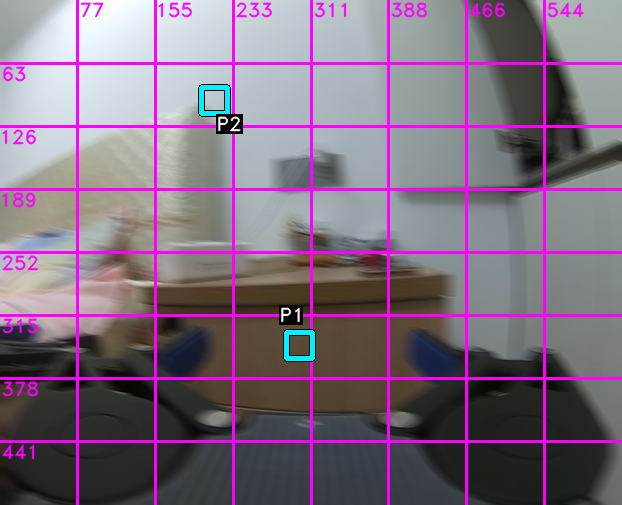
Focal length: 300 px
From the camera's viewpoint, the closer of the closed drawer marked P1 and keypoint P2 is the closed drawer marked P1.
